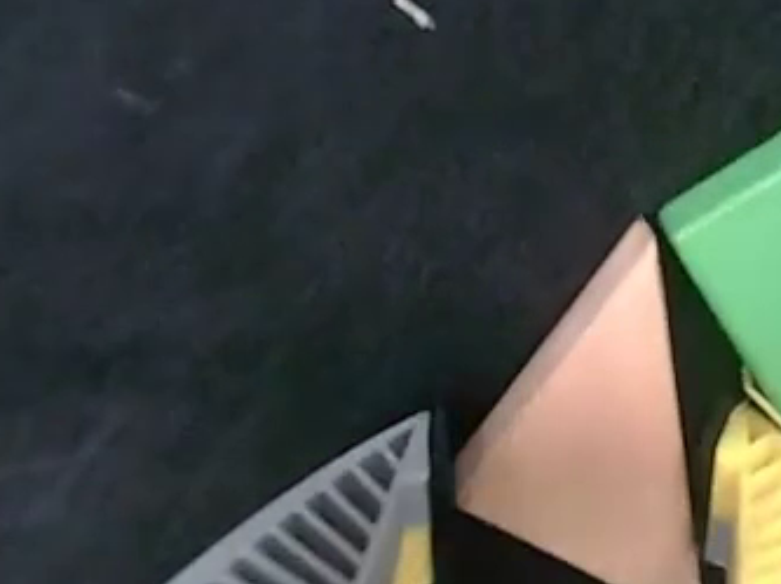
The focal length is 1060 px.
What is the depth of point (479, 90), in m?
0.107
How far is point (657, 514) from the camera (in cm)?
12.5
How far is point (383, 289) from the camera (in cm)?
11.4
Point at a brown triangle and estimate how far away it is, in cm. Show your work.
Location: (573, 463)
Edges: (463, 451), (679, 423)
Span in the image = √((679 - 463)² + (451 - 423)²) = 218 px
Real span ≈ 2.5 cm
Depth = focal length × real span / span in the image = 1060 × 2.5 / 218 = 12.2 cm
